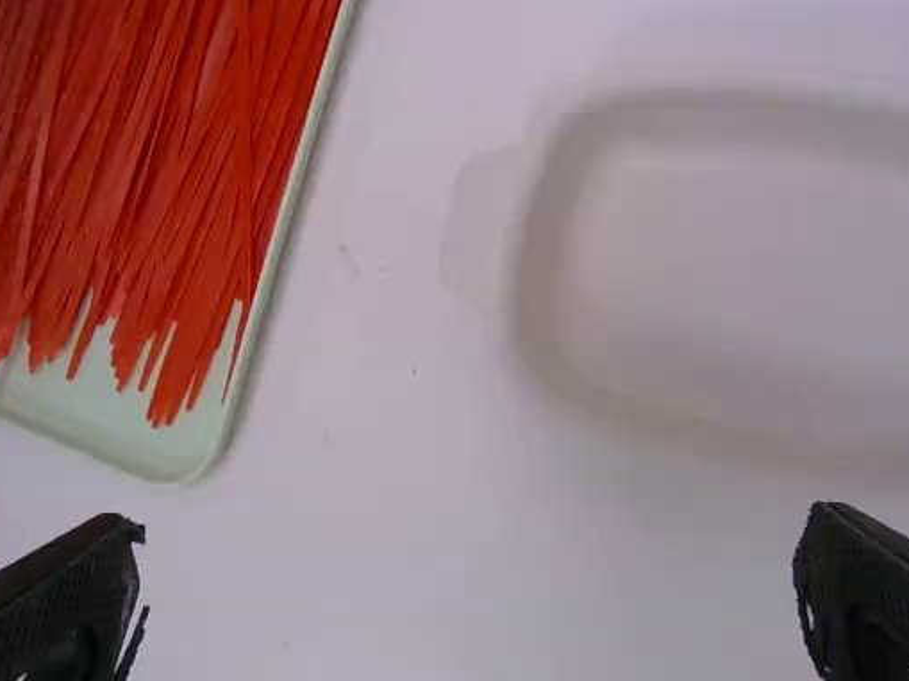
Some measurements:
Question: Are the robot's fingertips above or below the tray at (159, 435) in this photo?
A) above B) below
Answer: B

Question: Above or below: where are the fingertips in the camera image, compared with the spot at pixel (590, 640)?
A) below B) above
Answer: B

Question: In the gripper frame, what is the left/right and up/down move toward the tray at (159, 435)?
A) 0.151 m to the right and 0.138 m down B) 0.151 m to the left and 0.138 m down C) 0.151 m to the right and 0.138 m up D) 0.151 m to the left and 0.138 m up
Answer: B

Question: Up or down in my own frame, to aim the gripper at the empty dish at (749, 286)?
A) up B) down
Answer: B

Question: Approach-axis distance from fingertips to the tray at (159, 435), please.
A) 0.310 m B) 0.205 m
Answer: B

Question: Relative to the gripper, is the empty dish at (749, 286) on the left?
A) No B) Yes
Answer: A

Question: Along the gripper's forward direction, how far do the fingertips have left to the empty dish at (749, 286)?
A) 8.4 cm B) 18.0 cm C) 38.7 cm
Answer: B

